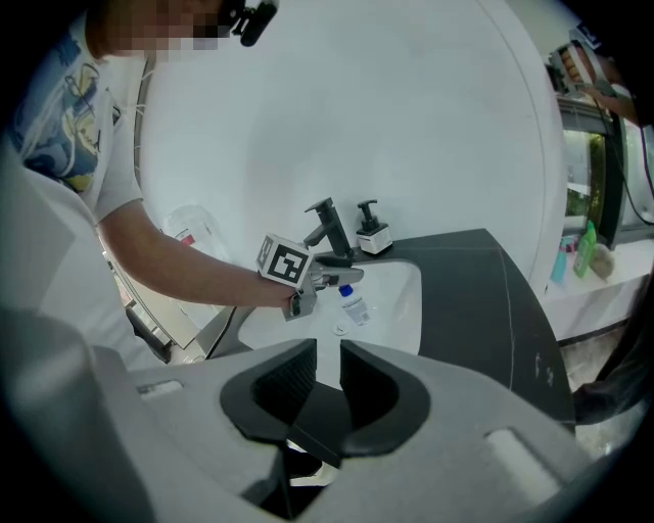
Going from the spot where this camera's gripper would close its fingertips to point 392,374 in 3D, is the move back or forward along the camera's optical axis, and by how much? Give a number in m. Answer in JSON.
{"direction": "back", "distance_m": 0.049}

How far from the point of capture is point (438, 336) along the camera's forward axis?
0.531 feet

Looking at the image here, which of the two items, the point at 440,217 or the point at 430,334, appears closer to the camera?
the point at 430,334

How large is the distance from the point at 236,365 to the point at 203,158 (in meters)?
0.972

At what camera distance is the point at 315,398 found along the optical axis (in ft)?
0.531

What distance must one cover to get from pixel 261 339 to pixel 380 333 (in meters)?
0.307

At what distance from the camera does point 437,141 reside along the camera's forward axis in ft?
0.855

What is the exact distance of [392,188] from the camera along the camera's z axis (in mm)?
369

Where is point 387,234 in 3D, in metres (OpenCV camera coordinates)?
(0.159, -0.071, 0.392)

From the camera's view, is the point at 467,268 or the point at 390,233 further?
the point at 390,233

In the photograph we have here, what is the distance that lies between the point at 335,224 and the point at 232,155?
0.540 meters

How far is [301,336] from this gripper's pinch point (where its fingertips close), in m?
0.362

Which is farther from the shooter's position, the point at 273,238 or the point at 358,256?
the point at 358,256

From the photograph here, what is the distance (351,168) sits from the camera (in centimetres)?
38.4

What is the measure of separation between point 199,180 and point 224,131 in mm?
388

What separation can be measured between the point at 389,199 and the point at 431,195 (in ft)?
0.363

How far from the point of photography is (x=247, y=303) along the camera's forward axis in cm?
24.5

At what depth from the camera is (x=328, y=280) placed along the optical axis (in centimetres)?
28.7

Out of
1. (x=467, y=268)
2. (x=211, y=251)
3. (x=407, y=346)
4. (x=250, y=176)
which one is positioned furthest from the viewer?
(x=211, y=251)

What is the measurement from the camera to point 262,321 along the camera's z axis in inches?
16.29

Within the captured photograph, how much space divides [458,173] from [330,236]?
37.5cm

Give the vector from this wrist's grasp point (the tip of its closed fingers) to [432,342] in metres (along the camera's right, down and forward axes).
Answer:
(0.140, 0.050, 0.053)

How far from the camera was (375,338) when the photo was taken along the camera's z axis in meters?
0.342

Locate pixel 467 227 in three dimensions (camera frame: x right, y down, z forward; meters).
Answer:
(0.372, -0.090, 0.323)

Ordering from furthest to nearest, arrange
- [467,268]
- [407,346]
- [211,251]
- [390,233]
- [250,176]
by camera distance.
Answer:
1. [211,251]
2. [250,176]
3. [390,233]
4. [467,268]
5. [407,346]

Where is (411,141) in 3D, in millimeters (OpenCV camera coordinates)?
(200, -287, 288)

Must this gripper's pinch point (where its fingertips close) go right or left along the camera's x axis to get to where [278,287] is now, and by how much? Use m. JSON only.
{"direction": "left", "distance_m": 0.080}
